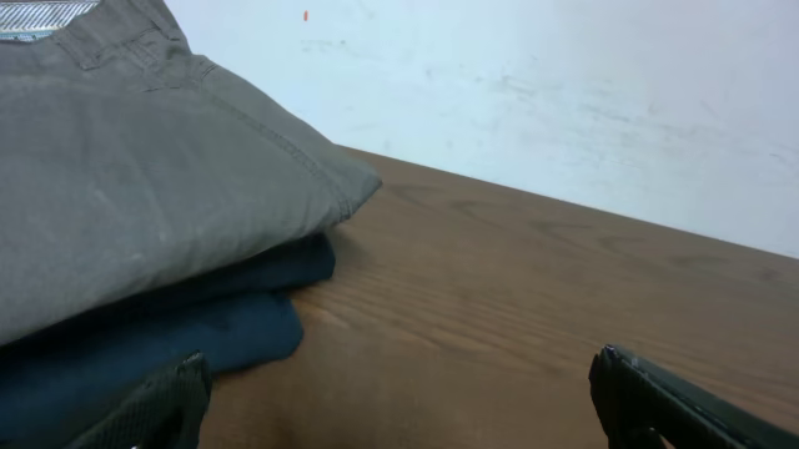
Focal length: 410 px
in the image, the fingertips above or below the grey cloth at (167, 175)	below
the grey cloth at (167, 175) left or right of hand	left
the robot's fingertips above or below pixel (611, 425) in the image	above
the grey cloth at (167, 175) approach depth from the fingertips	12 centimetres
